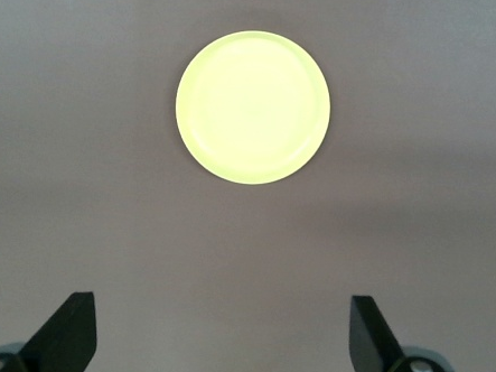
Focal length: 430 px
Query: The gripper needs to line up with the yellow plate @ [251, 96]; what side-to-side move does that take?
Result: right 0.9 cm
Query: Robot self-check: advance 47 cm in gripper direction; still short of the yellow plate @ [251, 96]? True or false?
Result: false
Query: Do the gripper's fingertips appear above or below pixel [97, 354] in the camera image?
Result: above
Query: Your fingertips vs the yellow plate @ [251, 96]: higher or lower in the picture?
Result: lower
